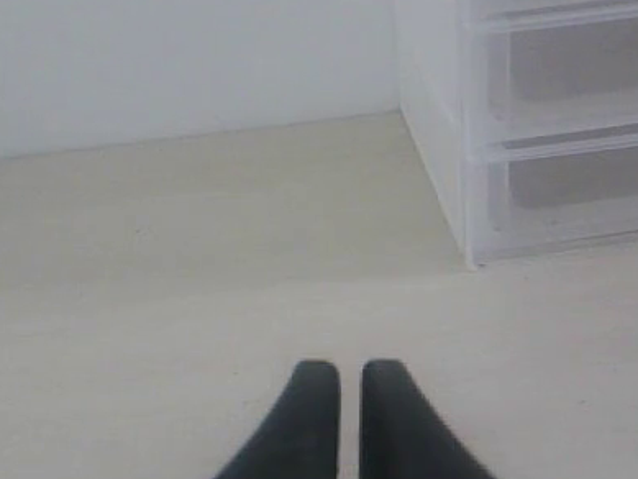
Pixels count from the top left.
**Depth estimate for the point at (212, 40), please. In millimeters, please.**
645 mm

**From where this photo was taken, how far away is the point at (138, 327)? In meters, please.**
0.482 m

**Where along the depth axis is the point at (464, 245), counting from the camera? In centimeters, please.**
49.1 cm

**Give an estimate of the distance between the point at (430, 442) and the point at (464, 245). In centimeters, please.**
41.0 cm

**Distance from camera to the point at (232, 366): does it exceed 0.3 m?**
Yep

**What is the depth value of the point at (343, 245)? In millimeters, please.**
528 mm

